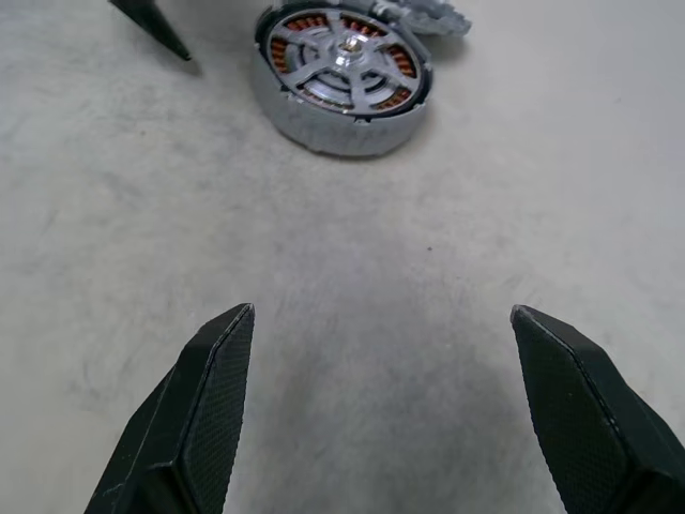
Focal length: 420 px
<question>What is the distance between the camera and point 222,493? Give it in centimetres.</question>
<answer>approx. 7.7 centimetres</answer>
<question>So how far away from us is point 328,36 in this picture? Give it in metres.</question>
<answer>approx. 0.206 metres</answer>
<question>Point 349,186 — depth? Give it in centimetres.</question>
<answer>approx. 19.4 centimetres</answer>
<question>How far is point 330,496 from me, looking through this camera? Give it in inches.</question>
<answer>approx. 4.9 inches</answer>
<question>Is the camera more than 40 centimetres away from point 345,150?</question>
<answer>no</answer>
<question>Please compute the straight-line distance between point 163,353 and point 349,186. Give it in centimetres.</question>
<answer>approx. 10.5 centimetres</answer>
